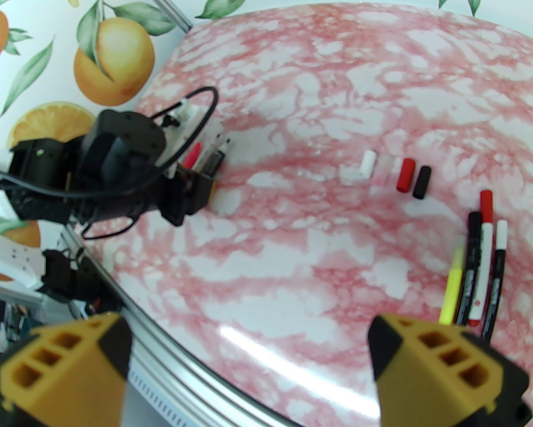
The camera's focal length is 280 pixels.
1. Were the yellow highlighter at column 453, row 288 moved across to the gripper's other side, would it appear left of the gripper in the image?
yes
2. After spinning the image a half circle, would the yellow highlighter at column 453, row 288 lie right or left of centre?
left
